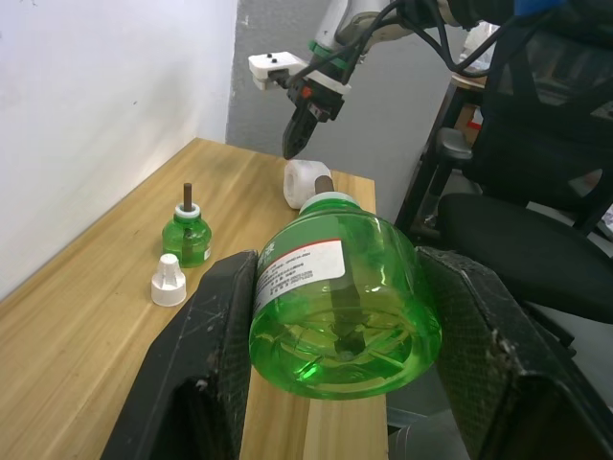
<question>If the green bottle @ x=346, y=328 shifted slightly right in the frame, would the horizontal distance between the green bottle @ x=346, y=328 and the white cap @ x=169, y=291 shrink?
a. yes b. no</question>
<answer>b.</answer>
<question>Shove the white cap @ x=169, y=291 away from the green bottle @ x=346, y=328: does it go left or right in this picture?
a. right b. left</question>
<answer>b.</answer>
